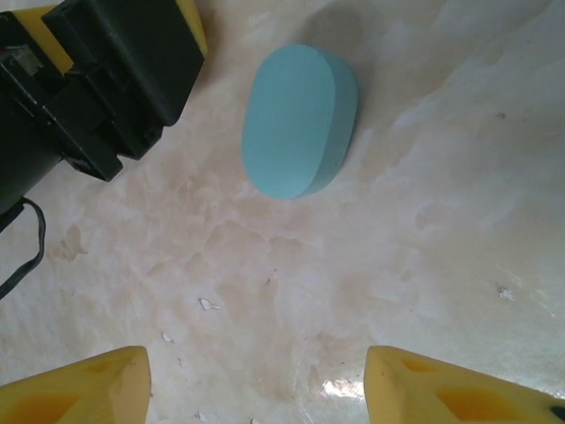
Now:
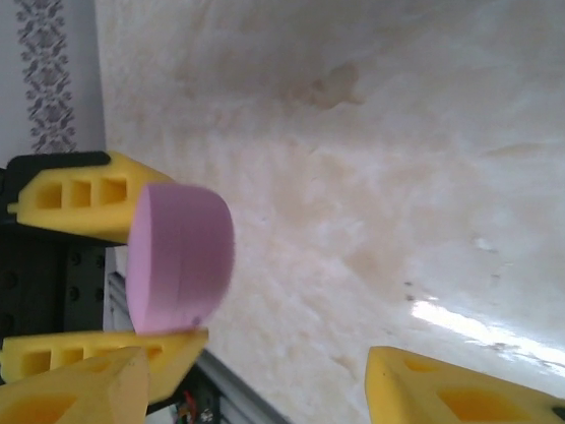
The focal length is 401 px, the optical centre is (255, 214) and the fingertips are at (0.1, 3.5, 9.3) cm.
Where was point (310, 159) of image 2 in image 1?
[74, 300]
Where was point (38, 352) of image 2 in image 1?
out of view
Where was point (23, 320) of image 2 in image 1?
out of view
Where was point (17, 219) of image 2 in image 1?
out of view
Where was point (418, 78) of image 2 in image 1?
[106, 230]
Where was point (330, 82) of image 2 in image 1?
[69, 241]
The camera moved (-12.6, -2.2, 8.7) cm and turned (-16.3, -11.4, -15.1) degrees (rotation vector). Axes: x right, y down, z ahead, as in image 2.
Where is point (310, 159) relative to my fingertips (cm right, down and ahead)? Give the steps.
Match in image 1: (74, 300)
Lens distortion: small
Corrected for the turn = (74, 300) rotated by (16.3, 11.4, 15.1) degrees = (163, 147)
Shift in x = 163 − 310 = -147 px
Pixels from centre = 163 − 255 = -92 px
Depth = (focal length × move right − pixels from centre × move ahead) ÷ shift = (401 × (-12.6) − (-92) × 8.7) ÷ (-147) = (-5052.6 − (-800.4)) ÷ (-147) = -4252.2 ÷ (-147) = 28.9 cm
Right of the camera = (x − centre x) × depth ÷ focal length = (310 − 255) × 28.9 ÷ 401 = 4.0 cm
Down from the camera = (y − centre y) × depth ÷ focal length = (159 − 214) × 28.9 ÷ 401 = -4.0 cm
From the fingertips = (right, down, depth) − fingertips = (4.0, -4.0, 28.9) − (0.1, 3.5, 9.3) = (3.9, -7.5, 19.6) cm
Would the fingertips close on that exact spot? no
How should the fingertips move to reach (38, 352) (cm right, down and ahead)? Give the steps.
Match in image 1: out of view, so can't triangulate
Depth by eye ≈ 12.9 cm
Right of the camera = (x − centre x) × depth ÷ focal length = (38 − 255) × 12.9 ÷ 401 = -7.0 cm
Down from the camera = (y − centre y) × depth ÷ focal length = (352 − 214) × 12.9 ÷ 401 = 4.4 cm
From the fingertips = (right, down, depth) − fingertips = (-7.0, 4.4, 12.9) − (0.1, 3.5, 9.3) = (-7.1, 0.9, 3.6) cm
Would the fingertips close on that exact spot? no
